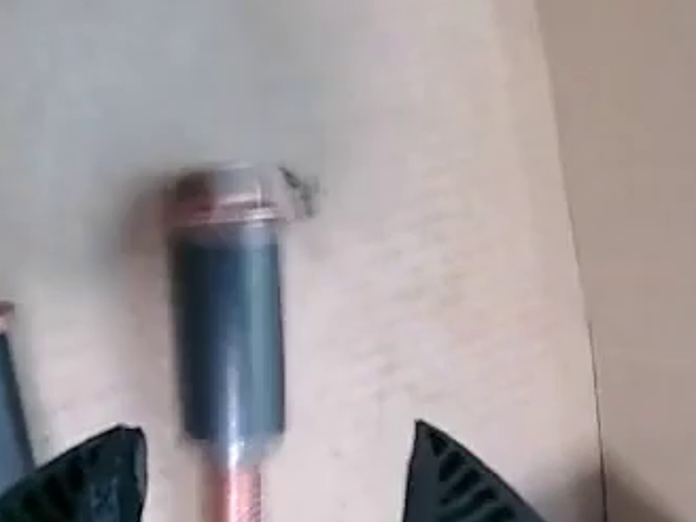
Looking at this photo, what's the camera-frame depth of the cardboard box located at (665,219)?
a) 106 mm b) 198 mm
b
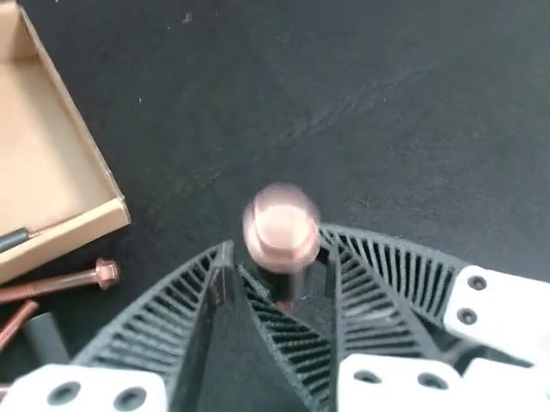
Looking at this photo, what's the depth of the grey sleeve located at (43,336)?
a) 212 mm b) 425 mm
a
